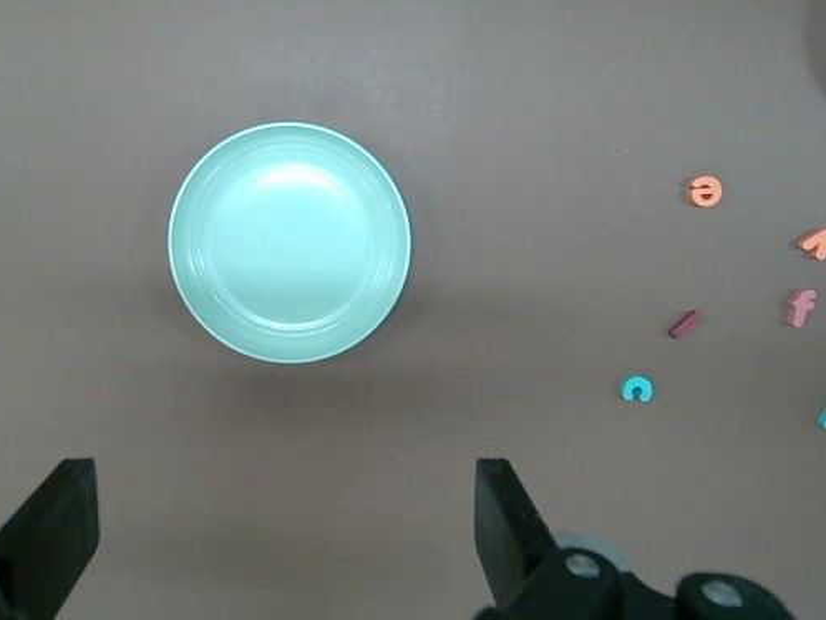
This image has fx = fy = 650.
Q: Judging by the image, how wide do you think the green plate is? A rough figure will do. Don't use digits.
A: One hundred ninety-six millimetres
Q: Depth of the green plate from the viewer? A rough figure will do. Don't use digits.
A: Five hundred forty millimetres
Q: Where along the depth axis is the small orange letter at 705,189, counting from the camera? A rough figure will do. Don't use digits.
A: Five hundred thirty millimetres
